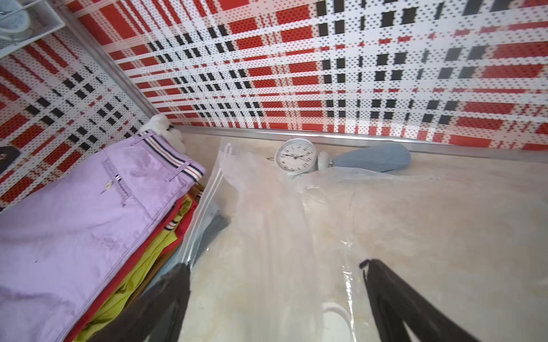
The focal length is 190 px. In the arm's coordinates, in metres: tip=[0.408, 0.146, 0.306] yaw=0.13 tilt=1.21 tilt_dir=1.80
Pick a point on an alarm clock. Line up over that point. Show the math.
Alarm clock: at (296, 157)
Going straight down, the gripper lands at: (322, 330)
Error right in the picture ≈ -0.008 m
Error up in the picture ≈ 0.312 m
Picture right, in the arm's axes = (cos(yaw), sin(yaw)) = (cos(0.13), sin(0.13)) = (0.992, 0.130)
Picture up, in the arm's axes = (-sin(yaw), cos(yaw)) = (-0.130, 0.992)
Move = error right × picture right + error up × picture up = -0.008 × (0.992, 0.130) + 0.312 × (-0.130, 0.992) = (-0.048, 0.308) m
Goal = tip + move = (0.408, 0.146) + (-0.048, 0.308) = (0.360, 0.454) m
Distance to move = √((-0.048)² + 0.308²) = 0.312 m
Lined up to begin with (within 0.02 m)? 0.312 ≥ 0.02, so no
